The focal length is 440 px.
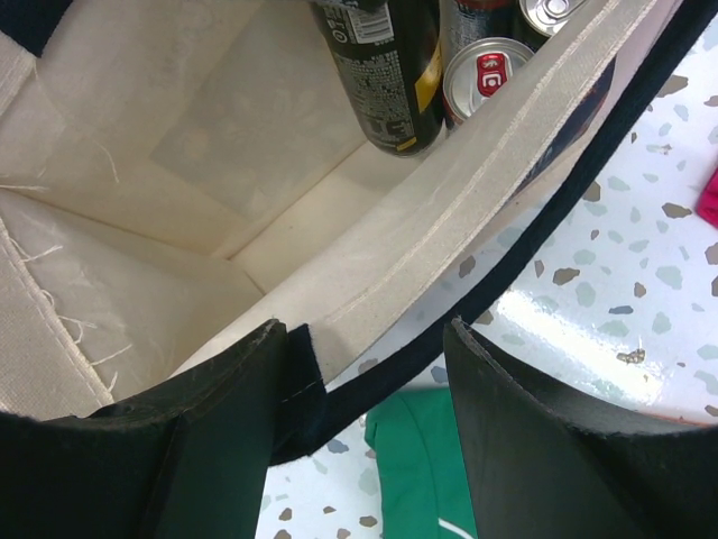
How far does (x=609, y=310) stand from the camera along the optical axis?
326 millimetres

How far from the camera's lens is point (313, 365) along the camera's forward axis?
0.443ft

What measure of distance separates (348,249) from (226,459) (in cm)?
10.6

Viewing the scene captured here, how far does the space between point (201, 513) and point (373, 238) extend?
11.9 centimetres

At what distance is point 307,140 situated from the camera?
0.34 meters

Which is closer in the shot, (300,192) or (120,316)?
(120,316)

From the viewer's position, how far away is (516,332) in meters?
0.34

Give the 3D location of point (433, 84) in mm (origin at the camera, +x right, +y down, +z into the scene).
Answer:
(36, -104, 238)

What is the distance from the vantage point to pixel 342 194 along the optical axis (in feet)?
1.26

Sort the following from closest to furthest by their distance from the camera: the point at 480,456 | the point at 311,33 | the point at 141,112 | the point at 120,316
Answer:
the point at 480,456 → the point at 120,316 → the point at 141,112 → the point at 311,33

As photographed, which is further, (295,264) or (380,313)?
(295,264)

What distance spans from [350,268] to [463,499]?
0.738ft

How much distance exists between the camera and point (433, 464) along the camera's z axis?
313 millimetres

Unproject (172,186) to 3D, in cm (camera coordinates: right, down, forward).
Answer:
(-12.3, -5.6, 27.6)

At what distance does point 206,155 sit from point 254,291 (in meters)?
0.12

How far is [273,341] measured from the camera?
0.13 meters

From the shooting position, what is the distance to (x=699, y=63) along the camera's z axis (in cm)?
33.7
